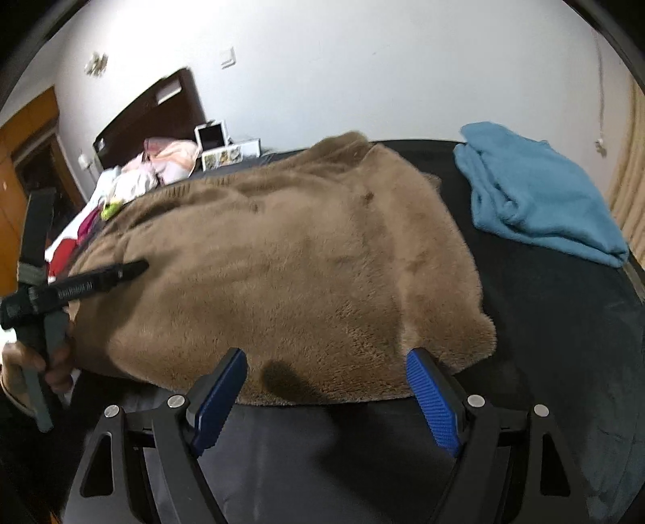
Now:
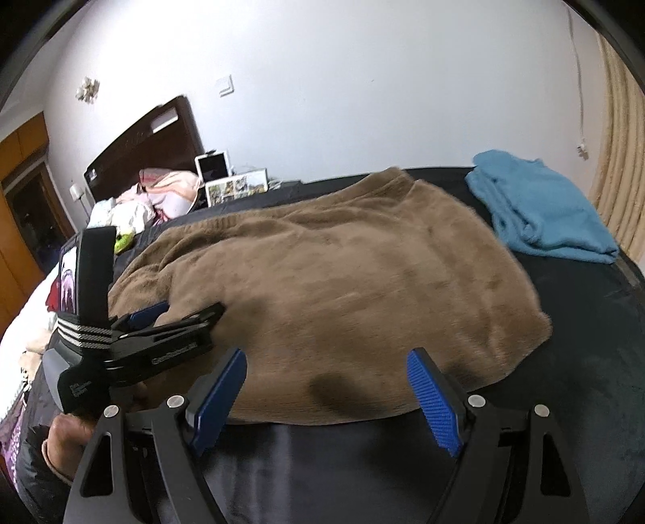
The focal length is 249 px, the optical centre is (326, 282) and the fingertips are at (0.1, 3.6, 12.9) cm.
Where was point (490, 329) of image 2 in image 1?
[401, 328]
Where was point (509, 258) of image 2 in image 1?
[452, 234]
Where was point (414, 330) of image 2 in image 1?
[292, 311]
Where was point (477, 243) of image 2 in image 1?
[410, 211]
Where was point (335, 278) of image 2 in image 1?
[236, 246]
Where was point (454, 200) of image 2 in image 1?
[406, 164]
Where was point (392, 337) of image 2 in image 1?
[263, 316]
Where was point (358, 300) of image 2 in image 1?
[244, 270]
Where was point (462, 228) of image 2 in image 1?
[401, 194]
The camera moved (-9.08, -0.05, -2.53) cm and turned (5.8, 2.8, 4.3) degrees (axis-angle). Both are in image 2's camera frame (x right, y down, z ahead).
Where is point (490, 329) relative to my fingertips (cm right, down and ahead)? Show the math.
Same point in image 1: (401, 328)
Lens distortion: too large to triangulate
Estimated depth ≈ 16.2 cm
Right of the camera ≈ 12.9 cm
Down from the camera ≈ 3.6 cm
From the fingertips = (right, down, depth) - fingertips = (12.9, 3.6, 16.2) - (0.1, 3.6, 12.9) = (12.8, 0.0, 3.3) cm
Between the fingers? no
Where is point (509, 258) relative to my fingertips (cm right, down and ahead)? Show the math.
Same point in image 1: (452, 234)
Lens distortion: too large to triangulate
Estimated depth ≈ 17.7 cm
Right of the camera ≈ 16.3 cm
Down from the camera ≈ -2.1 cm
From the fingertips = (right, down, depth) - fingertips = (16.3, -2.1, 17.7) - (0.1, 3.6, 12.9) = (16.2, -5.7, 4.8) cm
Between the fingers? no
